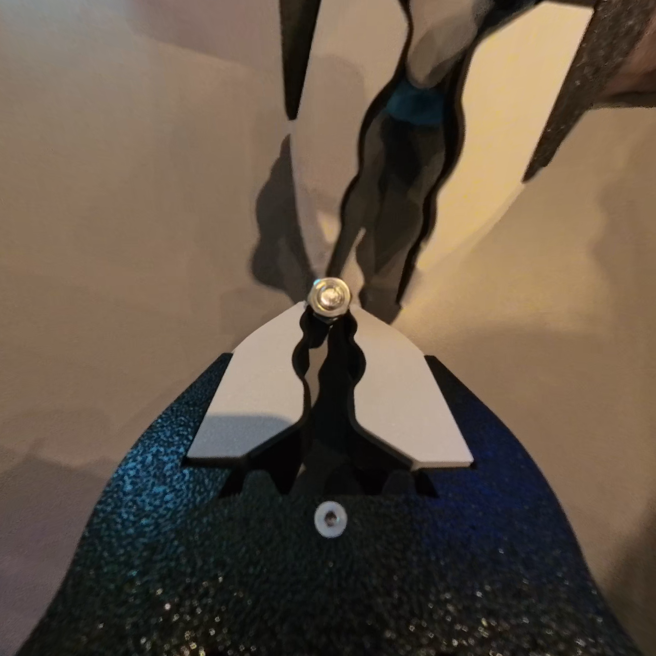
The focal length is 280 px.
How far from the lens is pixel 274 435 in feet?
0.22

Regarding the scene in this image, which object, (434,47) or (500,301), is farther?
(500,301)

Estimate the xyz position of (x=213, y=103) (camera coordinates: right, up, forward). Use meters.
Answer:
(-0.068, 0.133, 0.163)

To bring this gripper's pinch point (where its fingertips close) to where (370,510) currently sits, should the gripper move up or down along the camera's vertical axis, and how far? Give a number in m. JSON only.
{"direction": "down", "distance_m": 0.043}

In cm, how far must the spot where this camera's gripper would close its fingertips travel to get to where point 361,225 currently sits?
5.3

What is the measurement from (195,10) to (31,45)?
0.328 ft

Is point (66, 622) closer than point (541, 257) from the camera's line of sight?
Yes

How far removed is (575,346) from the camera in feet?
0.48

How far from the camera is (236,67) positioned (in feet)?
0.55

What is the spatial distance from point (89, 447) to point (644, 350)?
29.3 centimetres

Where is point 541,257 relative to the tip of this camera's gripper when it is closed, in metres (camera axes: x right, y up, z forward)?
(0.119, 0.030, 0.010)

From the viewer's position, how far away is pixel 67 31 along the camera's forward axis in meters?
0.17

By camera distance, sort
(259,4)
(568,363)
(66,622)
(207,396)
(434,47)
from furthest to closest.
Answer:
(259,4)
(568,363)
(434,47)
(207,396)
(66,622)

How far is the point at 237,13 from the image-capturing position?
0.562 ft

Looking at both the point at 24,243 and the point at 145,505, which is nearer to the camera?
the point at 145,505

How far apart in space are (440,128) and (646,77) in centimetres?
11.9

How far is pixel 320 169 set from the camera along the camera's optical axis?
94 mm

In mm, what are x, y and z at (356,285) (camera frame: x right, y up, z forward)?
(16, 23, 150)

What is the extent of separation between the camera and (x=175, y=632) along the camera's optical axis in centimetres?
3.8

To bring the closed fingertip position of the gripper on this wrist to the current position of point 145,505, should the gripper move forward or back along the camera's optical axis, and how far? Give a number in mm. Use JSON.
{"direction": "back", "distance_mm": 89}

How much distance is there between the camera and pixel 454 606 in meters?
0.04

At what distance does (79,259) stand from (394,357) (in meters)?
0.17

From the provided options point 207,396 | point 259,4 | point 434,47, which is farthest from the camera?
point 259,4

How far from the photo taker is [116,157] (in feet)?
0.52

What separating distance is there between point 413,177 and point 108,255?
17.6 centimetres

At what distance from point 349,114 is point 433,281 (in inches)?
2.51

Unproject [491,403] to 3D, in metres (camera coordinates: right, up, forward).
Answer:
(0.085, -0.039, 0.143)
